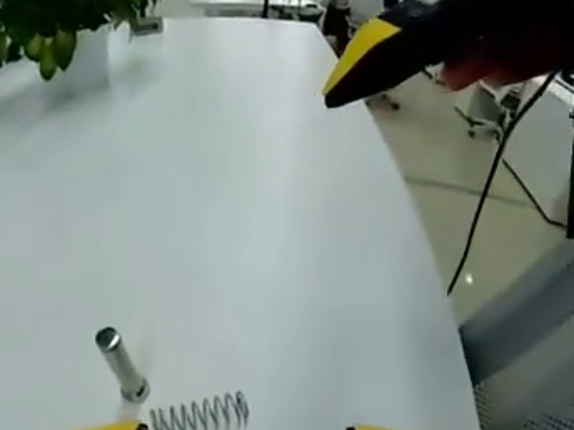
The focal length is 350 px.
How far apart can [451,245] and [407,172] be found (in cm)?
64.4

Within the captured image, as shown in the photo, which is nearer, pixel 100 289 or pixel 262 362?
pixel 262 362

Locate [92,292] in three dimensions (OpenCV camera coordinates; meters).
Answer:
(-0.138, 0.052, 0.220)

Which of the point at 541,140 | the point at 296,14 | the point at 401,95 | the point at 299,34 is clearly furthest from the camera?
the point at 401,95

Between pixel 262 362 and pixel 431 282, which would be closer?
pixel 262 362

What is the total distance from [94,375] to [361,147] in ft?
1.26

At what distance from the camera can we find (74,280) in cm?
22.5

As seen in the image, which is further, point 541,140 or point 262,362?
point 541,140

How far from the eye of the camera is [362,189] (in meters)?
0.36

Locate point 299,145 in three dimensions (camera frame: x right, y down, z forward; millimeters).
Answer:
(16, -84, 422)

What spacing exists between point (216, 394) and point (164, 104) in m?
0.45

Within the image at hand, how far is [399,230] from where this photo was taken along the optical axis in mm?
313

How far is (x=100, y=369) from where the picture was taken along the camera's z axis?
0.577ft

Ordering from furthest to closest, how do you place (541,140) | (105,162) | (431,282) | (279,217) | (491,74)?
(541,140)
(105,162)
(279,217)
(431,282)
(491,74)

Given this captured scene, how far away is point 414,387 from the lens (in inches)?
7.56

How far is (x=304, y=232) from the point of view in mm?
296

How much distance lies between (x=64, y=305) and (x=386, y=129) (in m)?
2.65

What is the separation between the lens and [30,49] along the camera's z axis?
0.41 m

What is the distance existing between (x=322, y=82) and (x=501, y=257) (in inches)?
58.23

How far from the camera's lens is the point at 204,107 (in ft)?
1.64

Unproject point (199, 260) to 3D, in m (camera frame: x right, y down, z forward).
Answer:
(-0.065, 0.034, 0.257)

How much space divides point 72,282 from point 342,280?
0.666ft

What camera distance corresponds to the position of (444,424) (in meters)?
0.17
